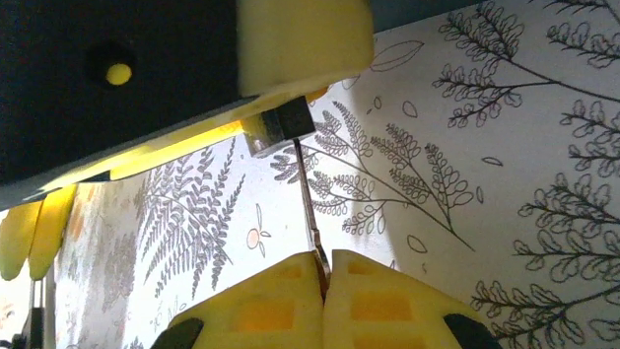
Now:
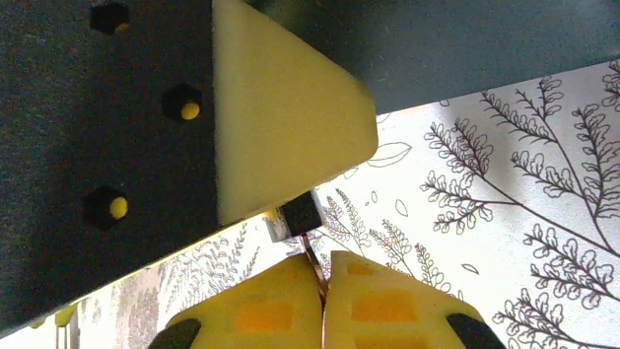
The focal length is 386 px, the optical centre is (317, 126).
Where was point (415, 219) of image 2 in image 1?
[426, 118]
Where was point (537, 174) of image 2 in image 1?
[580, 46]
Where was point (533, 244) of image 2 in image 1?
[573, 122]
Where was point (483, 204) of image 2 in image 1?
[510, 89]
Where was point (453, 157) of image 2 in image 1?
[474, 45]
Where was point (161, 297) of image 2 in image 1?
[138, 240]
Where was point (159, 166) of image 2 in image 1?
moved
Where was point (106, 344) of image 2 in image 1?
[82, 293]
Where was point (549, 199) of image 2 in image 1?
[595, 71]
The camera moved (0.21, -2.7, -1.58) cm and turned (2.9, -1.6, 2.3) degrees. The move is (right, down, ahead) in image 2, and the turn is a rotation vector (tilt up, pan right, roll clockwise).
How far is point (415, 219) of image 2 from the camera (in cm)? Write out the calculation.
In image 1: (426, 118)
Lens distortion: small
Corrected for the turn = (426, 118) rotated by (-2.9, 1.6, -2.3) degrees = (438, 133)
Disparity in y = 133 - 219 = -86 px
Pixels from centre = 133 - 126 = 7 px
Depth = (focal length × move down - pixels from centre × move ahead) / disparity = (386 × (-2.7) - 7 × (-1.58)) / (-86) = (-1042.2 - (-11.06)) / (-86) = -1031.14 / (-86) = 12.0 cm
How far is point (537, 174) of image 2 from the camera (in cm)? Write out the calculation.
In image 1: (580, 46)
Lens distortion: small
Corrected for the turn = (580, 46) rotated by (-2.9, 1.6, -2.3) degrees = (590, 54)
Disparity in y = 54 - 174 = -120 px
Pixels from centre = 54 - 126 = -72 px
Depth = (focal length × move down - pixels from centre × move ahead) / disparity = (386 × (-2.7) - (-72) × (-1.58)) / (-120) = (-1042.2 - 113.76) / (-120) = -1155.96 / (-120) = 9.6 cm
